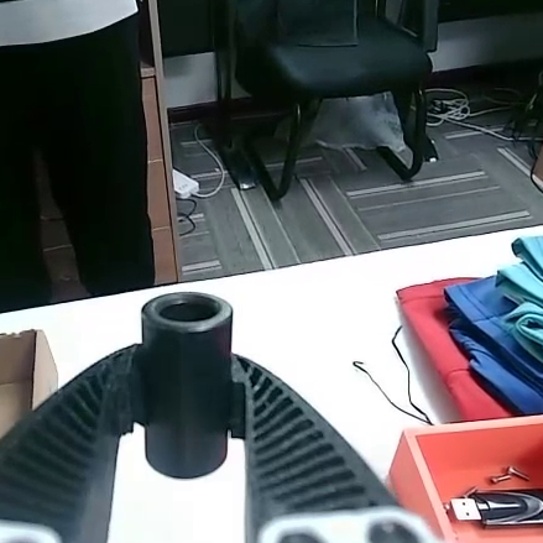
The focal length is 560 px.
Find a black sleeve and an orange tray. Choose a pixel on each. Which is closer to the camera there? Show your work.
Black sleeve: at (187, 339), depth ≈ 12.6 cm
Orange tray: at (422, 461), depth ≈ 30.0 cm
Depths: 12.6 < 30.0
Closer: black sleeve
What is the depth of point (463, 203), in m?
1.560
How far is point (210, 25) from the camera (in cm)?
168.1
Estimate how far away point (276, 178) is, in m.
1.712
